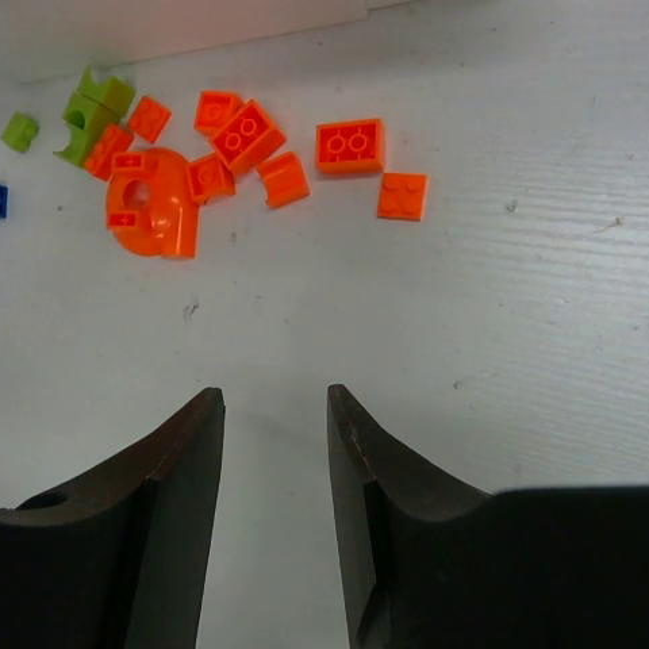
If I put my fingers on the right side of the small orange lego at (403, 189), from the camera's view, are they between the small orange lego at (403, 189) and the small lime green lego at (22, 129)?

No.

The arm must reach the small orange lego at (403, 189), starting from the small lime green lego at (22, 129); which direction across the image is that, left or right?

Right.

